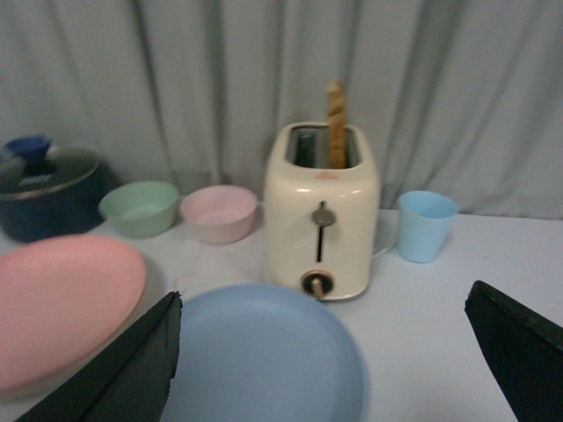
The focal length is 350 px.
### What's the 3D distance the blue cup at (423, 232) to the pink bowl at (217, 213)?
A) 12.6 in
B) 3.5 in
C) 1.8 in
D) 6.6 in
A

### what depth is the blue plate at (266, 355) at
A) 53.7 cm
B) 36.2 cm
B

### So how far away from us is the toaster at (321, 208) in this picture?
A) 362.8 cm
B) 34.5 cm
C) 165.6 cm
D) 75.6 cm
B

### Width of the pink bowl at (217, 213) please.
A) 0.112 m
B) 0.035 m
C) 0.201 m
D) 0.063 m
A

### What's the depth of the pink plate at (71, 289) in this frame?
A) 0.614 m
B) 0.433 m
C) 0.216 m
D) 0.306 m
B

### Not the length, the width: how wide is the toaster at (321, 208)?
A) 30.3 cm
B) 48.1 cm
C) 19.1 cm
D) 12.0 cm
D

